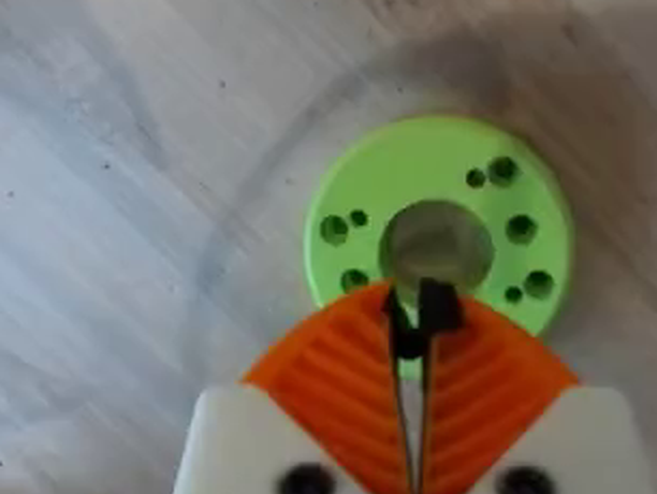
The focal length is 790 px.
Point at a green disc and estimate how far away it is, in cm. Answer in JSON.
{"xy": [439, 205], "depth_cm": 27.3}
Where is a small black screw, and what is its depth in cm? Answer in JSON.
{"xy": [305, 488], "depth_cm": 14.1}
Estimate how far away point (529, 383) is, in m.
0.168
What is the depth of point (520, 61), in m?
0.270
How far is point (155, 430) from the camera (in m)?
0.312
